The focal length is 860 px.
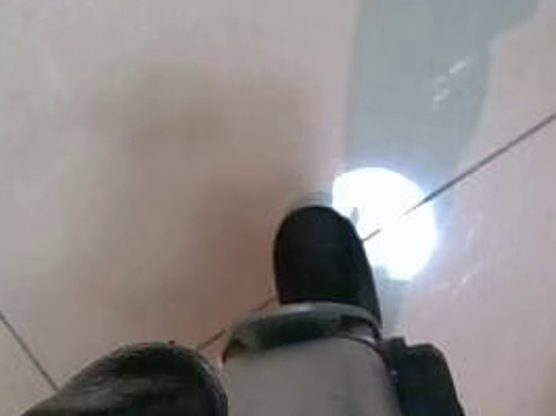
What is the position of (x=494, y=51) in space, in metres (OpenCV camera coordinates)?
(0.161, -0.115, 0.618)

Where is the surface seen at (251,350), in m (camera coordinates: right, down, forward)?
(-0.008, 0.047, 0.278)

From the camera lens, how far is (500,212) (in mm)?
626

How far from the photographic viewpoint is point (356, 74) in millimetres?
626

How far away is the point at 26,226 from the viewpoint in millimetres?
652

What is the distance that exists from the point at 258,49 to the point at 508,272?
0.819 ft

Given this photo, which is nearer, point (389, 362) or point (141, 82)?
point (389, 362)

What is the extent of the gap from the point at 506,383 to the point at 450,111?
21.6 centimetres

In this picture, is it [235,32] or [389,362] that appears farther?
[235,32]

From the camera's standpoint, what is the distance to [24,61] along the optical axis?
64.1cm

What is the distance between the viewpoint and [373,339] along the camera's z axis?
0.29 metres

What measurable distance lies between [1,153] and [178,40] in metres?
0.15

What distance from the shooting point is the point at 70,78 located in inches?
25.19

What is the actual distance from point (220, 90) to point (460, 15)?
183 millimetres

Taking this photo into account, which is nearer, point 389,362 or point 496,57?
point 389,362

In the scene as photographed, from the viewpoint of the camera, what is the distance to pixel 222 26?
0.63 m

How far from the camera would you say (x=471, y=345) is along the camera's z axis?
0.64 meters

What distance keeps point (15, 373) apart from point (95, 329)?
6.9cm

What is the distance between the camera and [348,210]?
25.00 inches

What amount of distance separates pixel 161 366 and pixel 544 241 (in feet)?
1.87

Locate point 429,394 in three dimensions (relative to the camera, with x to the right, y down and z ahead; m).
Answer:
(0.048, 0.059, 0.258)
